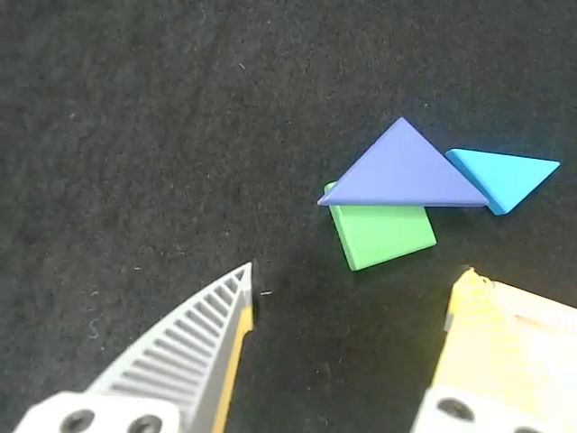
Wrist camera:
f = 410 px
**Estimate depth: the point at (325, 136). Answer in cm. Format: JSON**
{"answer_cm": 17.0}

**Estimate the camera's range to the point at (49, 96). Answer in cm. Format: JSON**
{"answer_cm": 16.2}

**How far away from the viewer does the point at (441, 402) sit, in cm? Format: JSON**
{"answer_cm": 7.3}

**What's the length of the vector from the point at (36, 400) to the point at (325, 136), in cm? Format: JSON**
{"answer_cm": 14.7}

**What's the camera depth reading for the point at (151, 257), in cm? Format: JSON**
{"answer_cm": 15.7}

